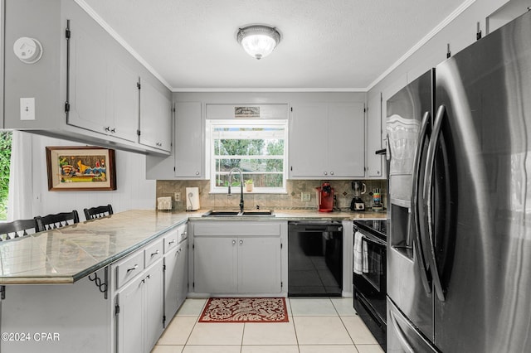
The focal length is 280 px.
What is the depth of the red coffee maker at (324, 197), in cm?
357.4
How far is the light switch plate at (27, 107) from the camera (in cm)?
159.7
